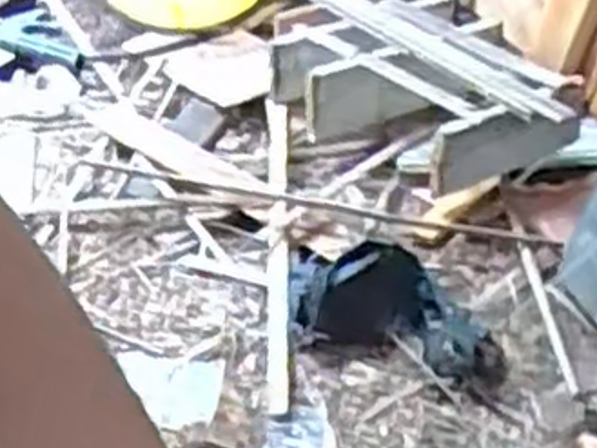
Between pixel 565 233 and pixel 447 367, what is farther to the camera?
pixel 565 233

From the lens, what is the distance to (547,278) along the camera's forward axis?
4.082 feet

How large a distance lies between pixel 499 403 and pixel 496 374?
2.6 cm

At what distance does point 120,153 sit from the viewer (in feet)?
4.54

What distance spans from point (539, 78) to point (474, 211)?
0.16 metres

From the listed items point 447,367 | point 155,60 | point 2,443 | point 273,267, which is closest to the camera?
point 2,443

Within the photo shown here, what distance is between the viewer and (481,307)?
1.23 metres

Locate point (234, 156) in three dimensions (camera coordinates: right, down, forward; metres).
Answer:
(-0.076, -0.080, 1.447)

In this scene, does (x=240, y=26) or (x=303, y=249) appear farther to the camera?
(x=240, y=26)

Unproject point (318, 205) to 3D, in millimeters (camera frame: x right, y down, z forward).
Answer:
(21, -19, 1286)

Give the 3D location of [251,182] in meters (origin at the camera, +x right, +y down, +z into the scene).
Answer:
(-0.052, -0.046, 1.341)

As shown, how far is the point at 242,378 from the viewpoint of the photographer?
1127mm

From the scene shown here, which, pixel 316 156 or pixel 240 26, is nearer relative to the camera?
pixel 316 156

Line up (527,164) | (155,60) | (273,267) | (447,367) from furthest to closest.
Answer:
(155,60) > (527,164) > (273,267) > (447,367)

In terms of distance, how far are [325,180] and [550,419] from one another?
0.39m

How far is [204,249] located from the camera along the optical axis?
4.209 ft

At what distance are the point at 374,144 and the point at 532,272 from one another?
250 mm

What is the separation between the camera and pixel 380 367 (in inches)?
44.16

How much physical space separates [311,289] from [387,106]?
32.7cm

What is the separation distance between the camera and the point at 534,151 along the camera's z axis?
4.362ft

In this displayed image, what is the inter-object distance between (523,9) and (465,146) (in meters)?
0.37

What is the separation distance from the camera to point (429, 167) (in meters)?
1.35

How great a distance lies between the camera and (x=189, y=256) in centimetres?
127.9
